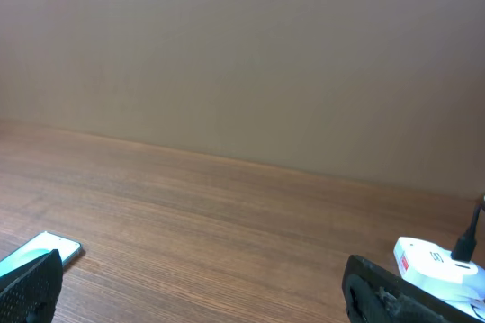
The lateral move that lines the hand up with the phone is 20 centimeters left.
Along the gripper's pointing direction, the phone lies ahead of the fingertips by 22 centimeters.
